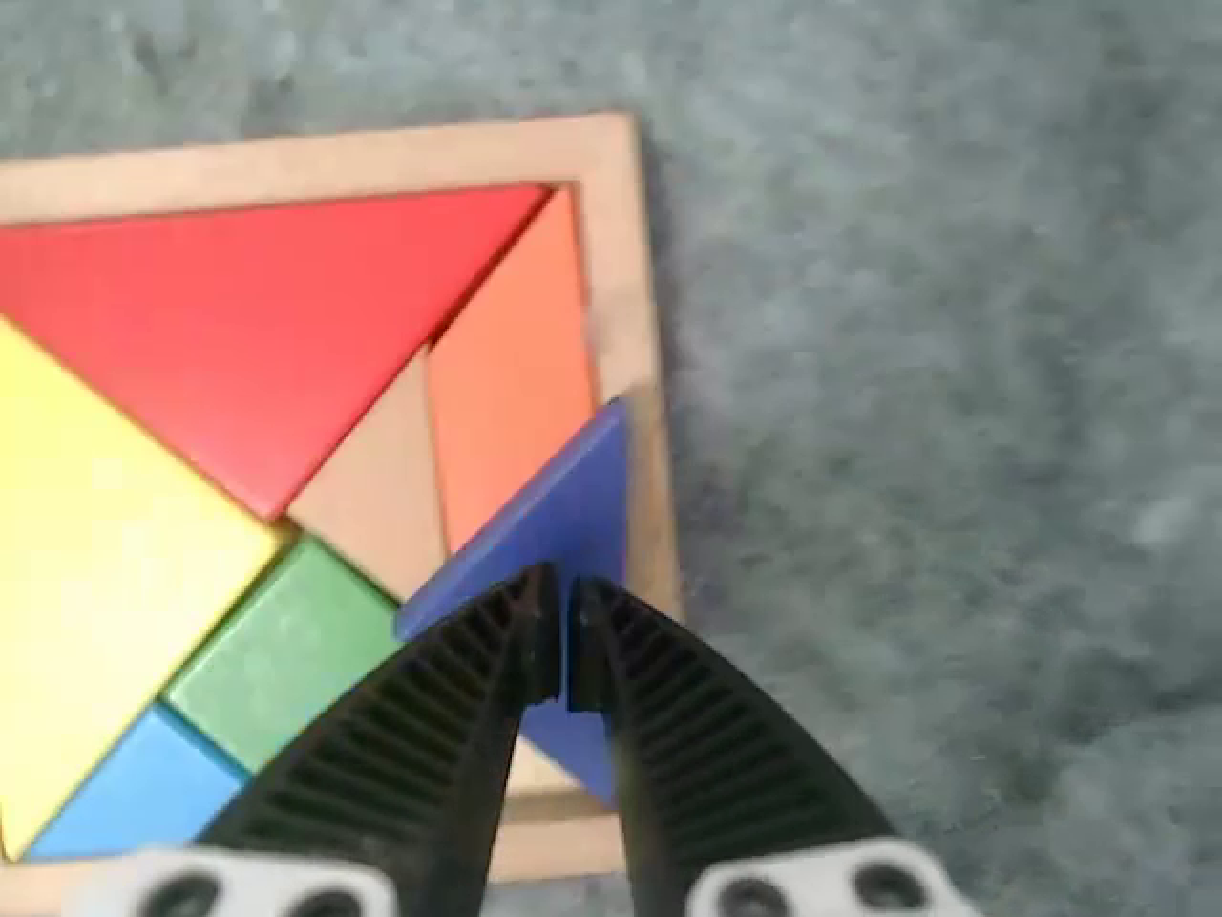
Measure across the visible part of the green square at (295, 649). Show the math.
Real span: about 3.5 cm
Endpoints: (212, 737), (362, 579)
Span in pixels = sqrt((362 - 212)^2 + (737 - 579)^2) = 218 px
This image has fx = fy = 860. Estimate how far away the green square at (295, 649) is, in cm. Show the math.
Depth = focal length * real span / span in pixels = 860 * 3.5 / 218 = 13.8 cm
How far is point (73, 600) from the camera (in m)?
0.140
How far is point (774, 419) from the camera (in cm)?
14.9
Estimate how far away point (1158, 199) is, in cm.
14.7
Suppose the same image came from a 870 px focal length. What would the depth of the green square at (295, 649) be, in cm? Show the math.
Depth = focal length * real span / span in pixels = 870 * 3.5 / 218 = 14.0 cm
